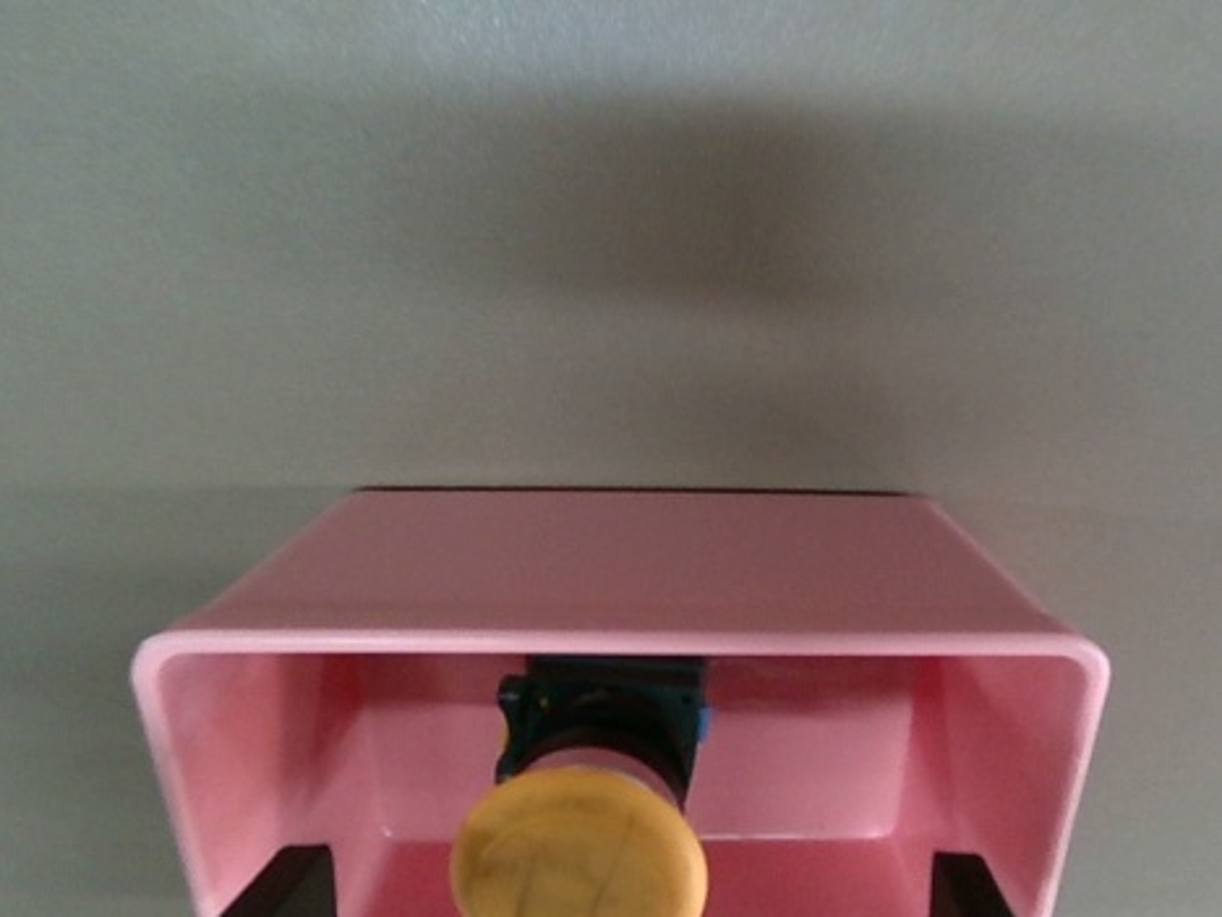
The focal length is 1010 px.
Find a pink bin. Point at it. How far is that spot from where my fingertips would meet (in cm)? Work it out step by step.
Where the fingertips would meet: pixel (642, 876), depth: about 16.4 cm
Pink bin: pixel (907, 711), depth: about 23.4 cm
Forward = object depth - fingertip depth = 23.4 - 16.4 = 7.0 cm
Right of the fingertips: about 5.7 cm
Down from the fingertips: about -1.3 cm
Distance = sqrt(forward^2 + right^2 + down^2) = sqrt(7.0^2 + 5.7^2 + (-1.3)^2) = 9.1 cm
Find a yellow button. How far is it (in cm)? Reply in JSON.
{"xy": [578, 868], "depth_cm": 14.7}
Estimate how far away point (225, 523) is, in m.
0.211
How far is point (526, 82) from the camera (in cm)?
18.0
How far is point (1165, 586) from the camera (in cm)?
22.8
